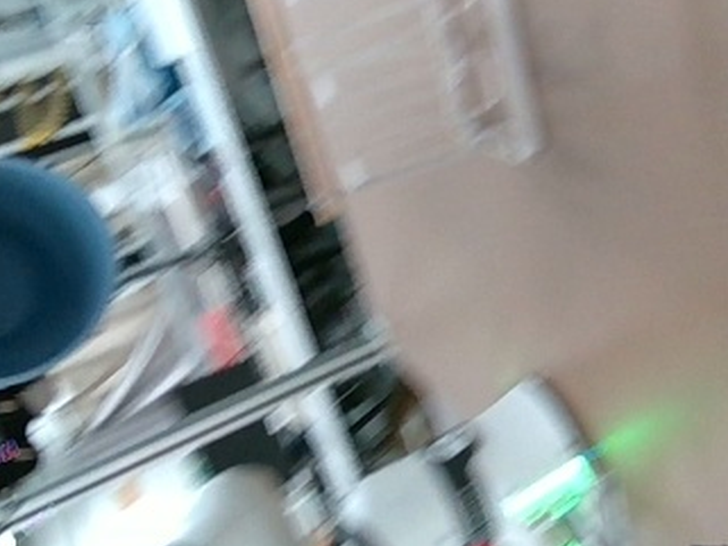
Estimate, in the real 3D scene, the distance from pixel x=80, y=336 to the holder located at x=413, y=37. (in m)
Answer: Roughly 0.654 m in a straight line.
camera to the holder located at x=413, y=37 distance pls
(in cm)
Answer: Close to 89.5 cm.
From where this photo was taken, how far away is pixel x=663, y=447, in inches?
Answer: Depth: 29.3 in.
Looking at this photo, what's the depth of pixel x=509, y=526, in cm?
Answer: Close to 91.2 cm.
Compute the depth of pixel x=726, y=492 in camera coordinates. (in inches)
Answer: It's roughly 26.4 in from the lens.
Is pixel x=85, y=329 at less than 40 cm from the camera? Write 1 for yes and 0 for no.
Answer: 1
